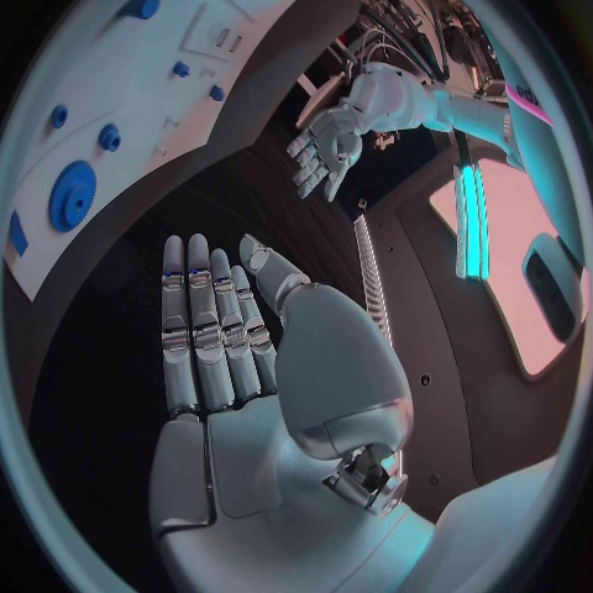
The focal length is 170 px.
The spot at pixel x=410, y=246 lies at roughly 174.3 cm from the camera.
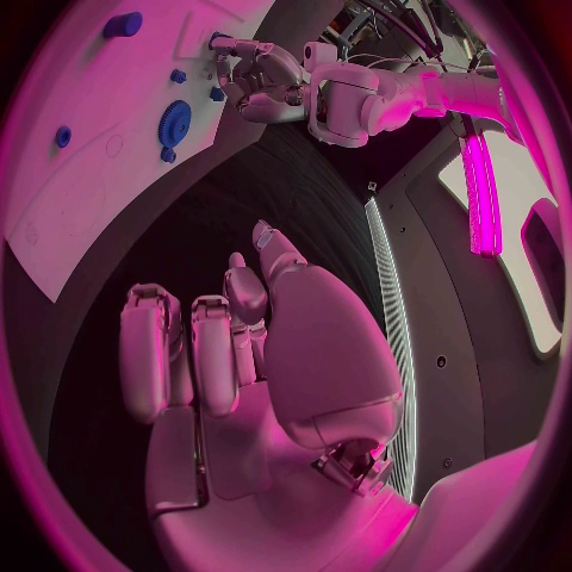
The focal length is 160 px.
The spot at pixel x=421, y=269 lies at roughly 131.7 cm from the camera.
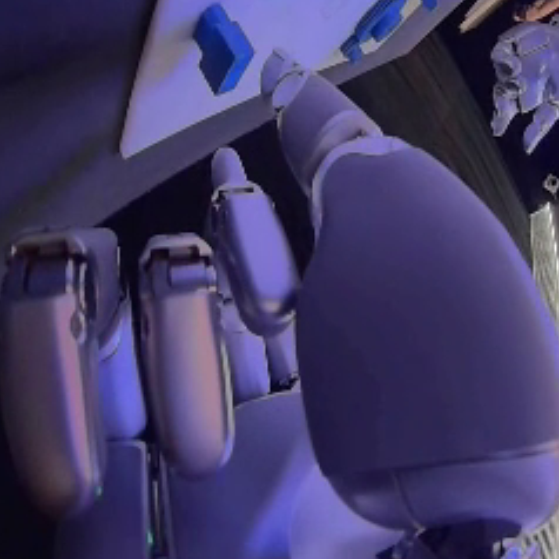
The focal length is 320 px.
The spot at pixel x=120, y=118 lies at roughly 14.4 cm from the camera.
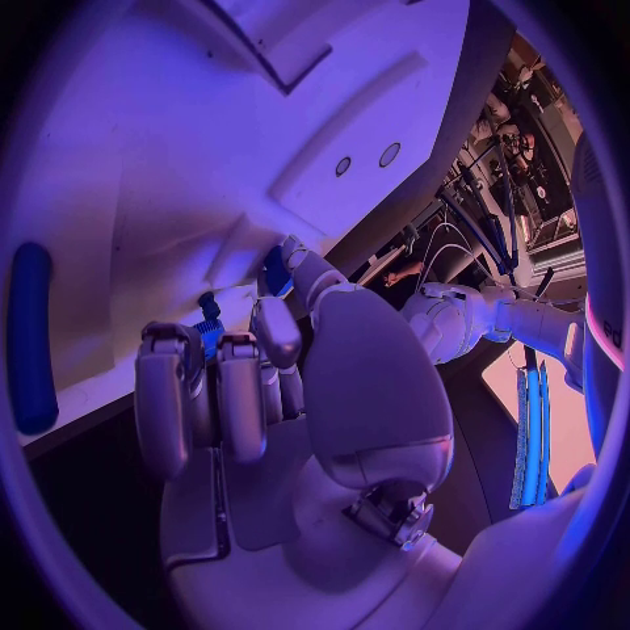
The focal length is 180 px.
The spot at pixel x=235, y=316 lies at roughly 20.4 cm from the camera.
